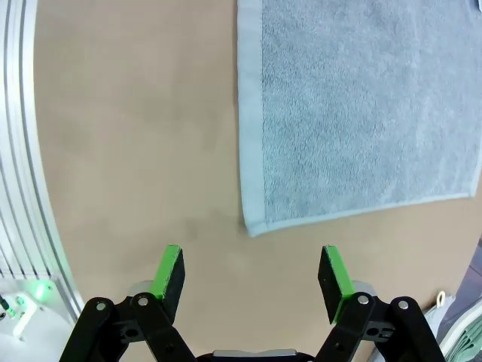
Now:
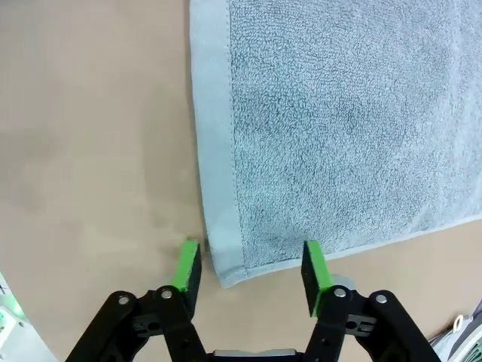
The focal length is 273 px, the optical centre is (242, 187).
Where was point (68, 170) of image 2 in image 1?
[146, 146]
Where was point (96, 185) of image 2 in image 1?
[167, 158]
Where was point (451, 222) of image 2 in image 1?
[419, 198]
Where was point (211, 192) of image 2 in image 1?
[246, 164]
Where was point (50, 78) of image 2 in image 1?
[137, 80]
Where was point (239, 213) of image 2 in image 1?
[264, 179]
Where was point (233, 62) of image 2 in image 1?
[263, 81]
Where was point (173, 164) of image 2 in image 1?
[223, 144]
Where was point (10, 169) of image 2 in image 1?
[94, 145]
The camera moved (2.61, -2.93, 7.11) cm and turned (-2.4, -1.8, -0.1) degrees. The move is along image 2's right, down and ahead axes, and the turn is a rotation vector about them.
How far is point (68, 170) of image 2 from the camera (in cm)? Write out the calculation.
Same point in image 1: (146, 146)
Lens distortion: too large to triangulate
Depth by eye ≈ 12.3 cm
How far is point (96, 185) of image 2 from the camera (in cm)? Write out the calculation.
Same point in image 1: (167, 158)
Lens distortion: too large to triangulate
Depth by eye ≈ 12.9 cm
